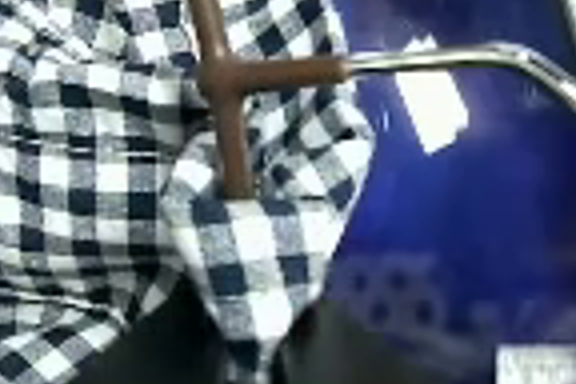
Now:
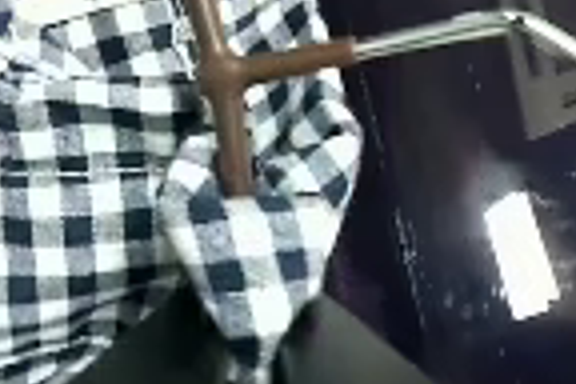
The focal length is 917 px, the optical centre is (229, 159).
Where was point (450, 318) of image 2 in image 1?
hidden
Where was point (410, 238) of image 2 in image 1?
hidden
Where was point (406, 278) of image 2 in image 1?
hidden
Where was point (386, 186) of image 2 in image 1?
hidden
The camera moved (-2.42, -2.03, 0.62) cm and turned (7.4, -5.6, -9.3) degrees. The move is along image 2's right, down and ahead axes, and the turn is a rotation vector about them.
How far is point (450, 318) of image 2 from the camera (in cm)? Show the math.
Match in image 1: hidden, so can't triangulate
Depth ~ 60.7 cm
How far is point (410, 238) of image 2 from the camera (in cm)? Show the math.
Match in image 1: hidden, so can't triangulate
Depth ~ 58.7 cm
